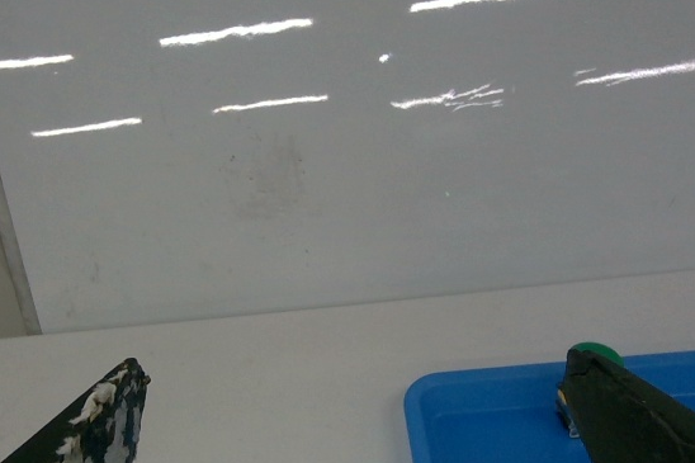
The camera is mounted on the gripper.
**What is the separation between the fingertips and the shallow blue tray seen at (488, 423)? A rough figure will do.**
From the fingertips, the distance to the shallow blue tray seen at (488, 423) comes to 0.38 meters.

